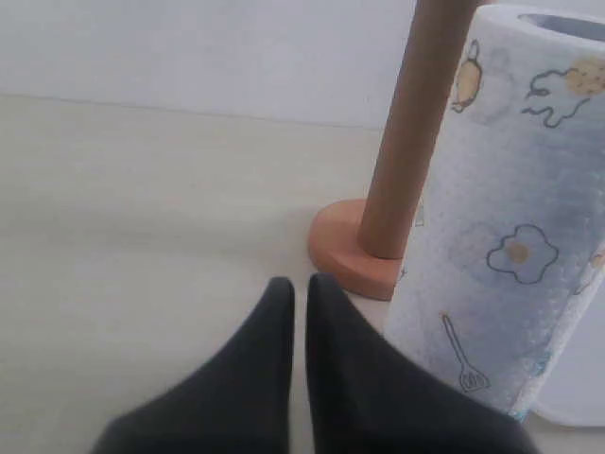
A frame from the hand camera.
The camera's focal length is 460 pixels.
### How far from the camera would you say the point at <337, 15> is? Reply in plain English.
The point at <337, 15> appears at a camera distance of 60.1cm.

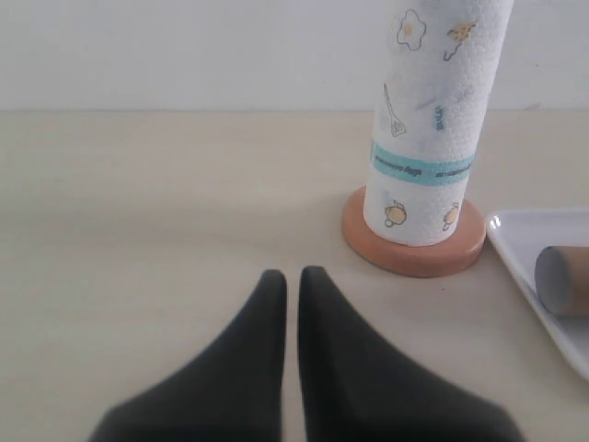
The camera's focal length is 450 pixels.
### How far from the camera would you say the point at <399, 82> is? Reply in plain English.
The point at <399, 82> appears at a camera distance of 32.9cm.

